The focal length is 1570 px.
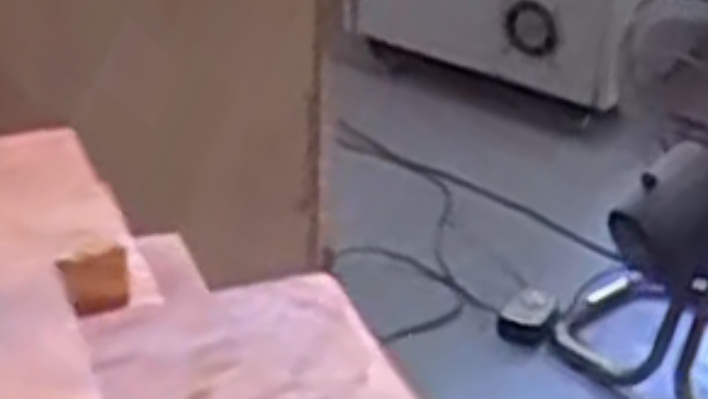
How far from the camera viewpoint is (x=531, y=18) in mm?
2463

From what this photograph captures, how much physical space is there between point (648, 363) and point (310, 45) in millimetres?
1094

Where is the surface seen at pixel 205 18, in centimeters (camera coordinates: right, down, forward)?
(-10.4, -12.7, 111.0)

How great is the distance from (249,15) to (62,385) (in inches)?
34.77

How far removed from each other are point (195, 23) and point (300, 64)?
8.6 cm

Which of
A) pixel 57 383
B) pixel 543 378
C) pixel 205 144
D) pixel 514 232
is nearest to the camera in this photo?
pixel 57 383

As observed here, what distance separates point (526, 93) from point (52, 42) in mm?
1576

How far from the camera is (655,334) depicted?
2.15 m

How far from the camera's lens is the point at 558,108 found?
255.7 centimetres

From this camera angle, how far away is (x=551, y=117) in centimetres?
257.3

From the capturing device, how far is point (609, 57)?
2421 mm

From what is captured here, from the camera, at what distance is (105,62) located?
110.0 cm

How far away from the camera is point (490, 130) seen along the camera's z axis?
104.44 inches

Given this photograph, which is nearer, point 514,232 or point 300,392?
point 300,392

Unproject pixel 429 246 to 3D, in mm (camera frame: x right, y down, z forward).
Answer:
(111, 70, 2304)

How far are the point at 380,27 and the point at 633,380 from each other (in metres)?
0.87

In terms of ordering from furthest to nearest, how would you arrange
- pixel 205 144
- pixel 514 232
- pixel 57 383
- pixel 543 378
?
pixel 514 232
pixel 543 378
pixel 205 144
pixel 57 383

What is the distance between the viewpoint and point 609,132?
8.093 feet

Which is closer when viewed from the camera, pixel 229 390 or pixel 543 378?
pixel 229 390

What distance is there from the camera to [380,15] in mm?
2674

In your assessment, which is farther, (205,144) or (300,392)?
(205,144)

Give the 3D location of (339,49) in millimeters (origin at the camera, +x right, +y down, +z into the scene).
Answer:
(-25, -257, 2708)

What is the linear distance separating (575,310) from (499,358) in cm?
13.1
